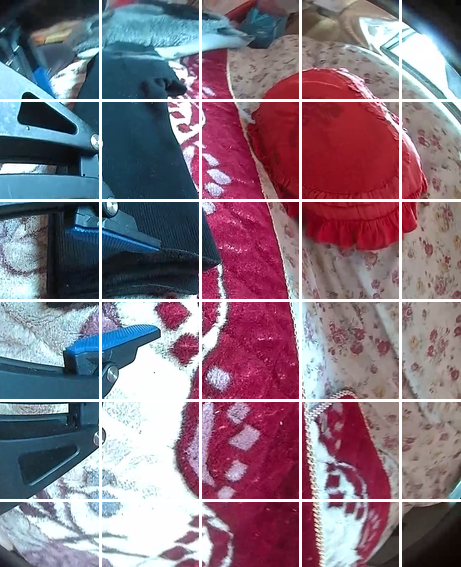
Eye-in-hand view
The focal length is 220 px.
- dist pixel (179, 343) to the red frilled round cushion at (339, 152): 34.4cm
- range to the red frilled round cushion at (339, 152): 24.7cm
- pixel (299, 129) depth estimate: 28.5cm
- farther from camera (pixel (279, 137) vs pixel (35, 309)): pixel (279, 137)
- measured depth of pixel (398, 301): 26.7cm
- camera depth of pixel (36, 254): 12.4cm
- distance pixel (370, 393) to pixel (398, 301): 16.5cm
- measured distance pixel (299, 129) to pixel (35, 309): 43.1cm
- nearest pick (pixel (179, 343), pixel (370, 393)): pixel (179, 343)
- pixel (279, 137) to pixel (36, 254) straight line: 40.4cm
